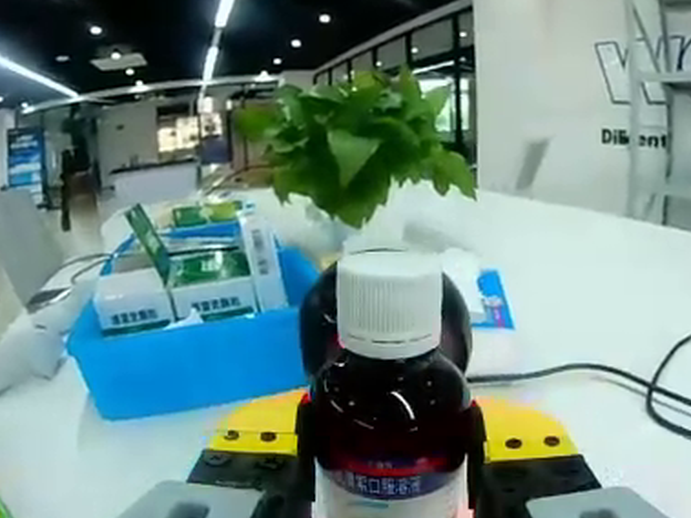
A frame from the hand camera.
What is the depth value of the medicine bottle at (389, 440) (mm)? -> 85mm
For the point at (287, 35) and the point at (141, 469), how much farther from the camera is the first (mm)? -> 5023mm
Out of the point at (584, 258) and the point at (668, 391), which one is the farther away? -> the point at (584, 258)
